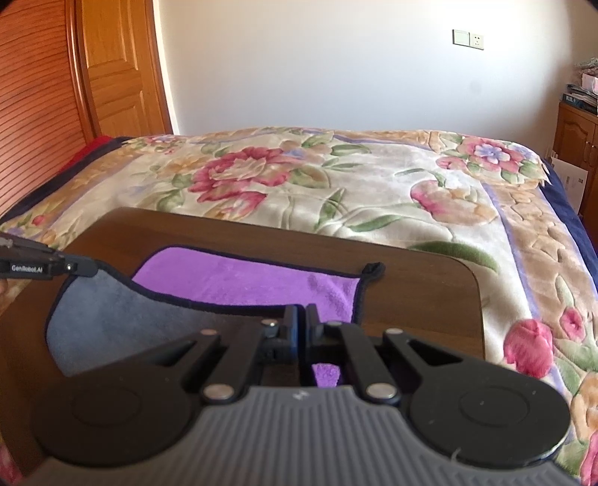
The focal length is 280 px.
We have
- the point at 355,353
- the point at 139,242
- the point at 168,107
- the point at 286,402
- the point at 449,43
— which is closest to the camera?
the point at 286,402

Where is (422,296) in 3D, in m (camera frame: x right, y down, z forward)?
(0.125, 0.052, 0.265)

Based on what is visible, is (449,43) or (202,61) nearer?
(449,43)

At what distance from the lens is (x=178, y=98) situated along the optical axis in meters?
1.633

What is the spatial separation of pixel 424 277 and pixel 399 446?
27.5cm

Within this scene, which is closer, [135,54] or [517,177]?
[517,177]

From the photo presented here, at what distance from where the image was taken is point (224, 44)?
130.8cm

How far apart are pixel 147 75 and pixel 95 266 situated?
1.850 meters

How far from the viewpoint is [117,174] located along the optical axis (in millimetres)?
667

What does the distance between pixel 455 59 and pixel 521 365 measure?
4.655ft

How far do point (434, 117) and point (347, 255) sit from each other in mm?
1279

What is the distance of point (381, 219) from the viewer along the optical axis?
1.289 feet

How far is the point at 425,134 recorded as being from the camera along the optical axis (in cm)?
65.7

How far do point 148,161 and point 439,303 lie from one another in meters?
0.852

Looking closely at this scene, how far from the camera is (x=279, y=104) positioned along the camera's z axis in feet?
4.792

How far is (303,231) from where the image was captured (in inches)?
15.30

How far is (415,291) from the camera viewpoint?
0.271 meters

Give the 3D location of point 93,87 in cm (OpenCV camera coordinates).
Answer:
(-116.4, -88.6, 102.3)

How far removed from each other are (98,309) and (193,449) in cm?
22.0

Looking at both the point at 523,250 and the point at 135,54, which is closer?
the point at 523,250

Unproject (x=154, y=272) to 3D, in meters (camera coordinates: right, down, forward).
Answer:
(-0.187, 0.034, 0.317)

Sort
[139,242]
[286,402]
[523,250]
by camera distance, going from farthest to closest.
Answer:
1. [139,242]
2. [523,250]
3. [286,402]

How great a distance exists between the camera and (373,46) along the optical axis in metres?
1.102
